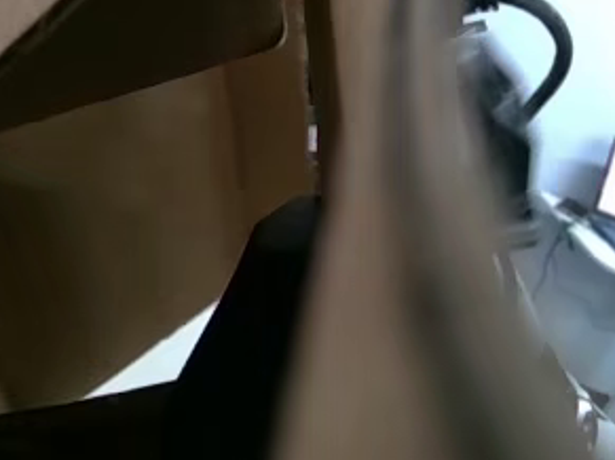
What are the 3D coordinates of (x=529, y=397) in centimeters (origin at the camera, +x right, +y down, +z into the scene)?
(1.5, 1.1, 5.8)

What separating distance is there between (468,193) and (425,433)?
0.059 feet

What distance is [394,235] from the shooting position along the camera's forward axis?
0.063 m

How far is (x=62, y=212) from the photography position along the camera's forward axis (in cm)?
13.5

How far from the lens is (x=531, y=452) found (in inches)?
2.20

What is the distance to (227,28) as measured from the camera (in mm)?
93

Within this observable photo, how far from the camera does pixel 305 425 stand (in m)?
0.060

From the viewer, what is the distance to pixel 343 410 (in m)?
0.060

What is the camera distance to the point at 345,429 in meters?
0.059

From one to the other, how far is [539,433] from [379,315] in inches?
0.51

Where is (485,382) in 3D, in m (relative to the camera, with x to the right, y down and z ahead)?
(0.012, 0.010, 0.058)

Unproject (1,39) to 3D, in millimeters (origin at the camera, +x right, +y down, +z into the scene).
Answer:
(-22, -14, 59)

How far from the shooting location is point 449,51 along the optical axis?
0.225ft

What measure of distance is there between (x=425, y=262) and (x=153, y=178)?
0.289ft

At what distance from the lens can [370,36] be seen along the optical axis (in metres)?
0.069
